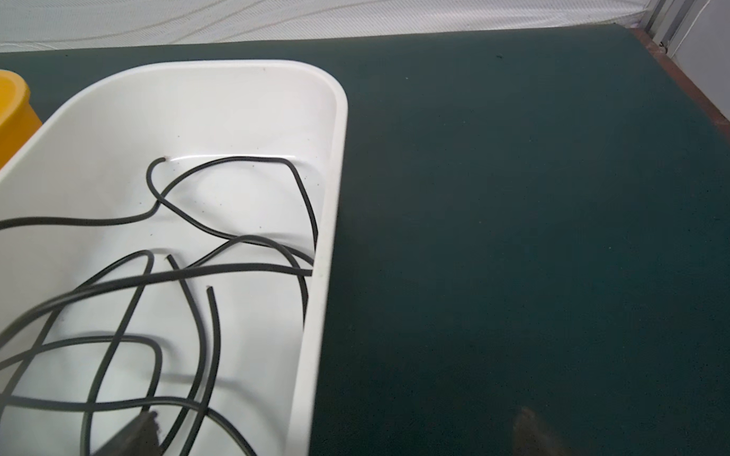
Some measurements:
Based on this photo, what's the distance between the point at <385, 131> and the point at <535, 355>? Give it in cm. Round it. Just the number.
17

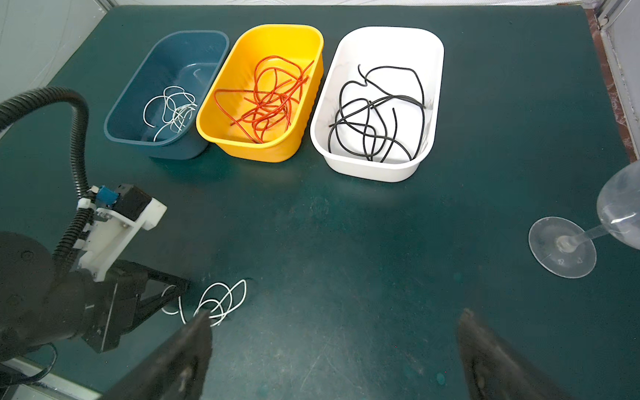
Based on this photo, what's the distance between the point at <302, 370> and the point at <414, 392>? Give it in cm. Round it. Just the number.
12

